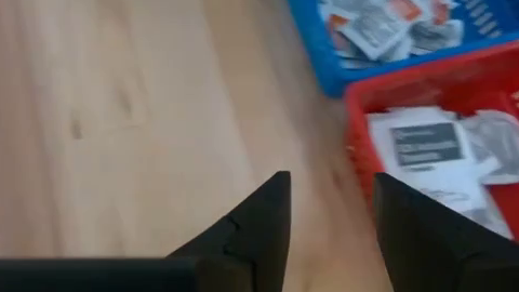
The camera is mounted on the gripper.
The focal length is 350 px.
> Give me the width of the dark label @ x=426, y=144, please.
Maybe 19 mm.
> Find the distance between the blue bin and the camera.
222 mm, roughly.
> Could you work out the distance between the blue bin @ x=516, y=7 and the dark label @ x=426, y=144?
My estimate is 122 mm.
